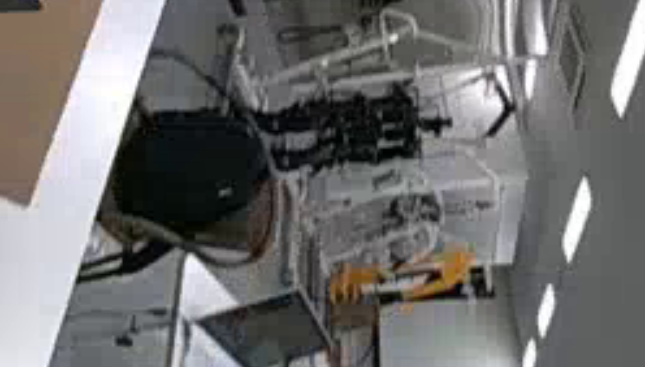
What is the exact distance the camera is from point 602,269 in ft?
16.85

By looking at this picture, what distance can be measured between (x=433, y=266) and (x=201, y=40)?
4126 millimetres

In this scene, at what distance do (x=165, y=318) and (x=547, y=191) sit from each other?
256.08 inches

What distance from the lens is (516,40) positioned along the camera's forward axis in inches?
241.85

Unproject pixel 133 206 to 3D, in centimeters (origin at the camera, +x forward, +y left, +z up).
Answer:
(144.8, 48.9, -6.1)

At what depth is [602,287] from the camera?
5.19m

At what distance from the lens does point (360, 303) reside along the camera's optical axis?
4.62m

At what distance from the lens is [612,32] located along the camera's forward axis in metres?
4.36

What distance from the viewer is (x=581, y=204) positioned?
216.25 inches

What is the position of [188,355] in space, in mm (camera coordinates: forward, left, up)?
(1084, 262, -335)

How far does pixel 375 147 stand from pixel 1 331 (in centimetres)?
305.4

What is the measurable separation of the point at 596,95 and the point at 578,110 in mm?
522

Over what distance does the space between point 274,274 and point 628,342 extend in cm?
296.6

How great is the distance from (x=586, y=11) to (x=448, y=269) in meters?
3.02

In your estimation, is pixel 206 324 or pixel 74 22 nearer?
pixel 74 22

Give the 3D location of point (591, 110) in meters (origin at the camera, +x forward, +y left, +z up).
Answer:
(5.029, -2.362, 0.638)

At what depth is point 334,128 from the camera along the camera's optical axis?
11.003ft

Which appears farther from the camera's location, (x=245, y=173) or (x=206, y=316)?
(x=245, y=173)

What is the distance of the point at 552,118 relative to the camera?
20.523ft

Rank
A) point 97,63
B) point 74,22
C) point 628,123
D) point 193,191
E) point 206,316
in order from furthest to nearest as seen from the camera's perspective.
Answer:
point 628,123
point 193,191
point 206,316
point 97,63
point 74,22

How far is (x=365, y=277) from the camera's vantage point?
6815mm

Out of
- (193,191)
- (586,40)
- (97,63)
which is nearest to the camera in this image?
(97,63)
